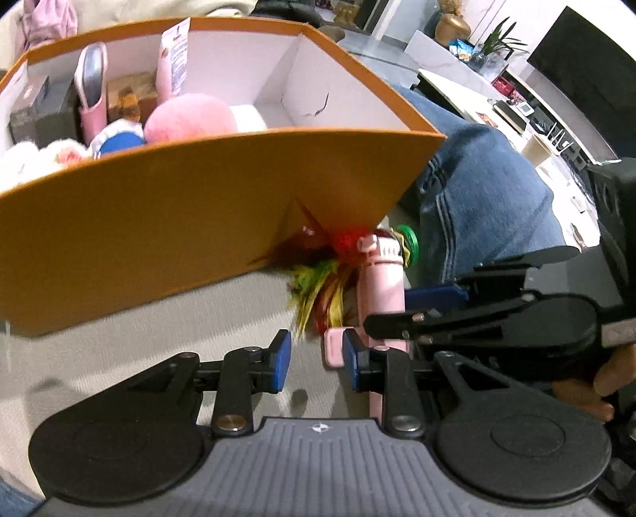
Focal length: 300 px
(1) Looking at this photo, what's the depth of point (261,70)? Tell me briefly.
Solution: The depth at point (261,70) is 0.279m.
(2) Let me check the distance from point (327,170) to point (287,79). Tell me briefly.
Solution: Going straight from point (327,170) to point (287,79) covers 0.233m.
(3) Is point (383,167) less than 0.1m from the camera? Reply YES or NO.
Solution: NO
